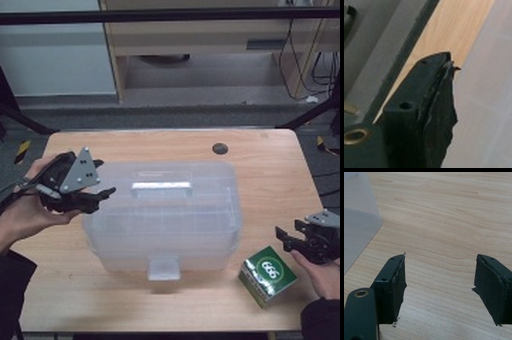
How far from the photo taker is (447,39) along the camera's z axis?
504mm

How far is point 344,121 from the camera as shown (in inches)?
62.28

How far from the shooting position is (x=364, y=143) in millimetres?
71

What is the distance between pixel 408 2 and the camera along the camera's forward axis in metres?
1.668

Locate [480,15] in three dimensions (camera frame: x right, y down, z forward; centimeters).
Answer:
(7.8, -10.3, 47.6)

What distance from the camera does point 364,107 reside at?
157.8cm

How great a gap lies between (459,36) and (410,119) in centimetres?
42.4

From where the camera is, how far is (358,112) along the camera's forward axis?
1594mm

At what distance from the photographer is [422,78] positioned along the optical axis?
0.089 meters

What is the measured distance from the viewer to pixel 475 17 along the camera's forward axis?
0.481 metres

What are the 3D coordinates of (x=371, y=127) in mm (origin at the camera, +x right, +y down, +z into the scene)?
(-12, 9, 75)

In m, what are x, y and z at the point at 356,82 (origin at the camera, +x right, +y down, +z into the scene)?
(-0.339, -0.011, 1.697)

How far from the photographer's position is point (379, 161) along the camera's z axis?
6.5 centimetres
